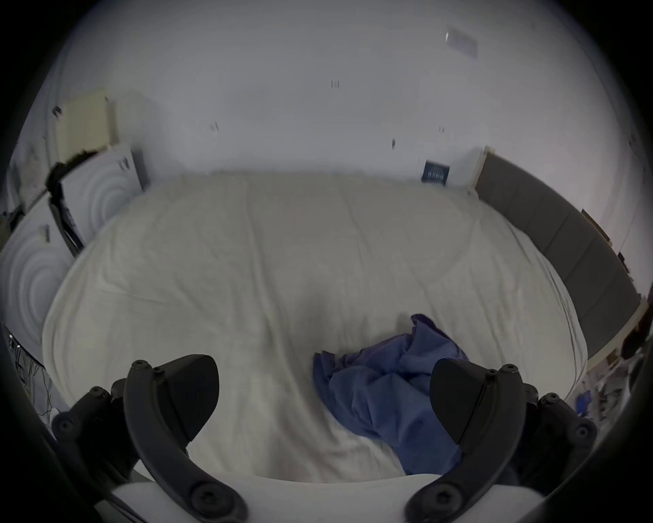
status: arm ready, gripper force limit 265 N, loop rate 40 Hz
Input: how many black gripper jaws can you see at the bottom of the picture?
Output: two of them
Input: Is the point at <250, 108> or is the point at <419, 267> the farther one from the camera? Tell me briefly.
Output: Looks like the point at <250, 108>.
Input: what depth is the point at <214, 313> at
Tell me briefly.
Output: Depth: 29.9 cm.
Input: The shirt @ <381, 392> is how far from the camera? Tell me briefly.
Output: 15.9 cm or so.
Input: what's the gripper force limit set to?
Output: the gripper force limit is 265 N.
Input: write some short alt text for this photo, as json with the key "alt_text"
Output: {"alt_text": "wide-angle robot view of a bed by a plain wall, with crumpled fabric on the sheet"}
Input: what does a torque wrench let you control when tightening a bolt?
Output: how much turning force you apply
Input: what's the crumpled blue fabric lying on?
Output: it's lying on the pale sheet that covers the bed.
